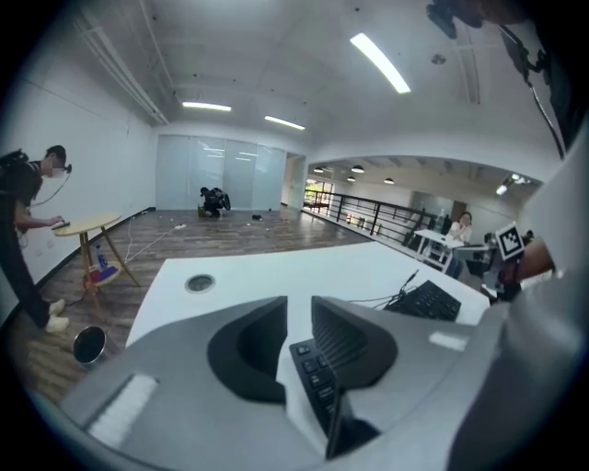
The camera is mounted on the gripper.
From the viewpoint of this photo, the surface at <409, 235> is 2.56 m away.
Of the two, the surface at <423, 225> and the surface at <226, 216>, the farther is the surface at <226, 216>.
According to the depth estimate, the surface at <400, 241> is 2.76 m from the camera.
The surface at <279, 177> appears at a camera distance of 4.49 m.
